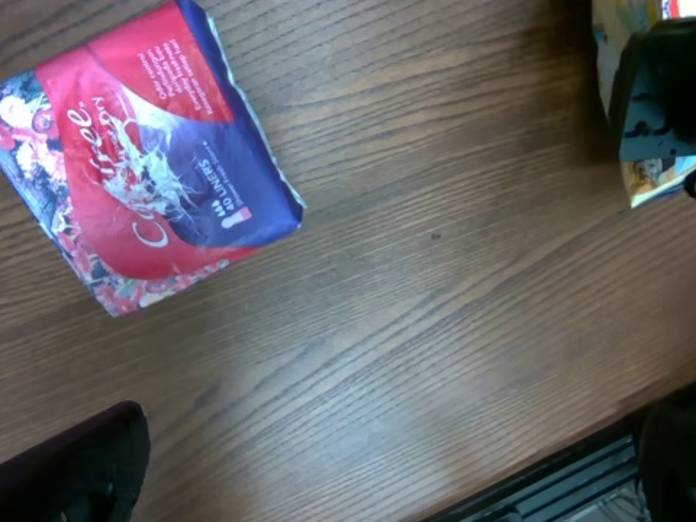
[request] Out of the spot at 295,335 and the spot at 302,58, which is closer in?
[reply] spot at 302,58
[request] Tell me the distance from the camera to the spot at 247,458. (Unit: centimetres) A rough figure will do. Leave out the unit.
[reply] 37
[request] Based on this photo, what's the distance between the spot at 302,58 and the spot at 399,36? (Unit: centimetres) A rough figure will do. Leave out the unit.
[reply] 7
